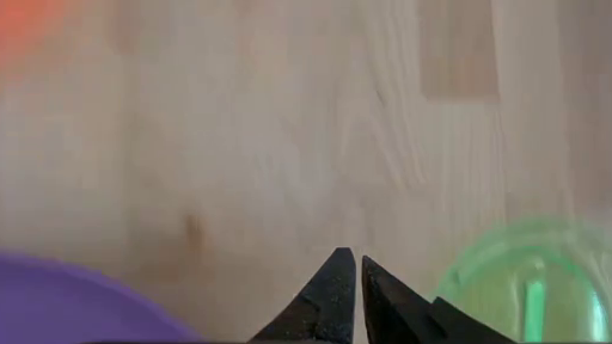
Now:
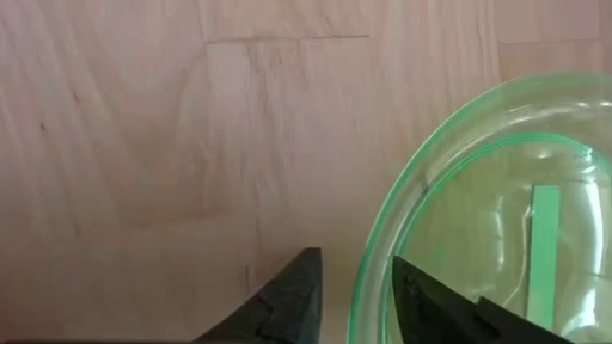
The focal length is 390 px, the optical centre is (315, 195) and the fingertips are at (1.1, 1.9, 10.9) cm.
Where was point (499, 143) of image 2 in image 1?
[508, 257]
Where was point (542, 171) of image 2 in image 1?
[537, 276]
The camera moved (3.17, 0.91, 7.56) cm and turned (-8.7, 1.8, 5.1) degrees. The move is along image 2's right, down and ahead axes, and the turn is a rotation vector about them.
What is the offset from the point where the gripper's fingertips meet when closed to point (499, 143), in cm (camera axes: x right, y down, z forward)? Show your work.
In image 1: (508, 257)
Lens distortion: small
With the camera's turn undone = (508, 257) rotated by (8.7, -1.8, -5.1) degrees = (493, 180)
Parallax in y = 180 - 143 = 37 px
Pixels from centre = 180 - 195 = -15 px
Depth = (focal length * move down - pixels from centre * move ahead) / parallax = (390 * 0.91 - (-15) * 7.56) / 37 = (354.9 - (-113.4)) / 37 = 468.3 / 37 = 12.7 cm
Right of the camera = (x - centre x) * depth / focal length = (499 - 315) * 12.7 / 390 = 6.0 cm
Down from the camera = (y - centre y) * depth / focal length = (143 - 195) * 12.7 / 390 = -1.7 cm
From the fingertips = (right, down, depth) - fingertips = (6.0, -1.7, 12.7) - (1.1, 1.9, 10.9) = (4.9, -3.6, 1.8) cm
Would closing now pinch that exact spot? no
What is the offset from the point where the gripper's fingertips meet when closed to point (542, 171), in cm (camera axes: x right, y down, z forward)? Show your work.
In image 1: (537, 276)
Lens distortion: small, but the shift is too small to rely on once the turn is undone
Depth by eye ≈ 13.2 cm
Right of the camera = (x - centre x) * depth / focal length = (542 - 315) * 13.2 / 390 = 7.7 cm
Down from the camera = (y - centre y) * depth / focal length = (171 - 195) * 13.2 / 390 = -0.8 cm
From the fingertips = (right, down, depth) - fingertips = (7.7, -0.8, 13.2) - (1.1, 1.9, 10.9) = (6.6, -2.7, 2.3) cm
Would closing now pinch that exact spot? no
